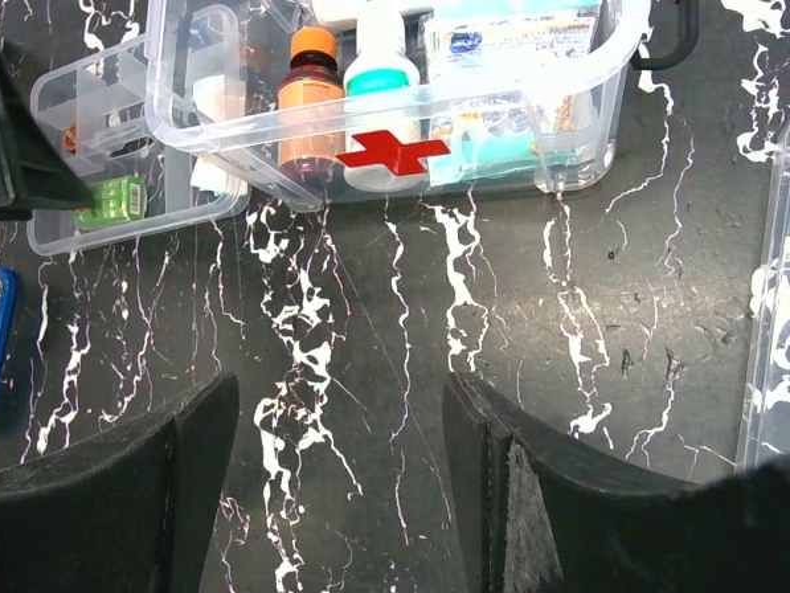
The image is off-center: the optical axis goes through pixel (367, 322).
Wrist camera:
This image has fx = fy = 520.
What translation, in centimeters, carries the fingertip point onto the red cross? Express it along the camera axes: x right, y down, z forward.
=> (1.7, -10.2, 10.9)
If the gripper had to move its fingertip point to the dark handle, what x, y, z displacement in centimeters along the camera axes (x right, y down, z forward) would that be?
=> (17.0, -15.6, 12.3)
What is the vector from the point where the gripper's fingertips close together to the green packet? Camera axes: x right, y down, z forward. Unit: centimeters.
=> (-17.6, -11.0, 23.7)
